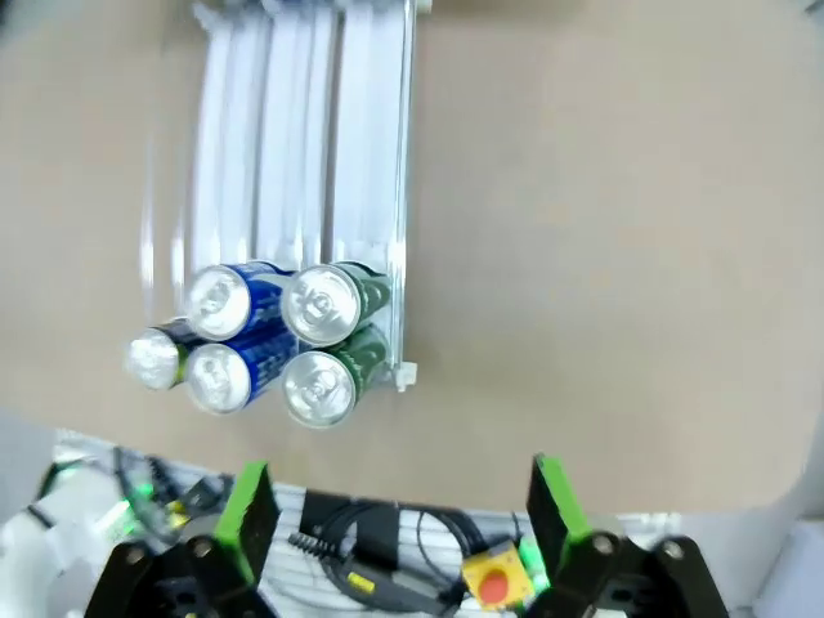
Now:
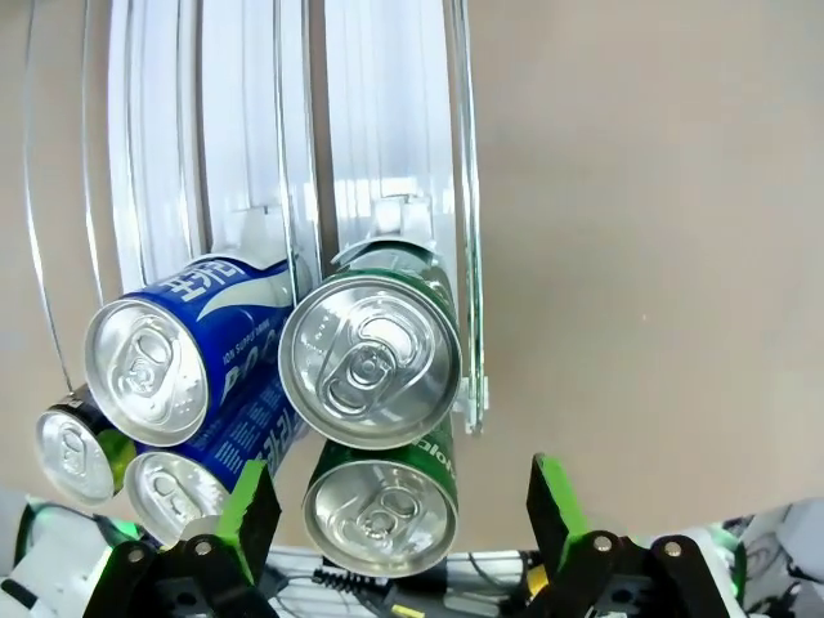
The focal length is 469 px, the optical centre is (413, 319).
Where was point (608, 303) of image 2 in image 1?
[498, 322]
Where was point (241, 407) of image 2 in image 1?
[260, 340]
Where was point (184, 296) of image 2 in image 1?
[243, 270]
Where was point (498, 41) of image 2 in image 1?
[438, 152]
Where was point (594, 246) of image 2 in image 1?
[489, 284]
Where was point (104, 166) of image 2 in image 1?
[191, 202]
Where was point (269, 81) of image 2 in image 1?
[301, 167]
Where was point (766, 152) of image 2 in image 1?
[630, 223]
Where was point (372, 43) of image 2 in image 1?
[362, 150]
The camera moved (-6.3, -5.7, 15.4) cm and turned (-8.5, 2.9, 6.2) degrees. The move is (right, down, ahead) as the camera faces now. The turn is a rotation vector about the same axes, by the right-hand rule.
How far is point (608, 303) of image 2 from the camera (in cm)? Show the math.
In image 1: (498, 322)
Lens distortion: too large to triangulate
Depth by eye ≈ 26.2 cm
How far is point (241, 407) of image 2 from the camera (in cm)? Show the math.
In image 1: (260, 340)
Lens distortion: too large to triangulate
Depth by eye ≈ 17.7 cm
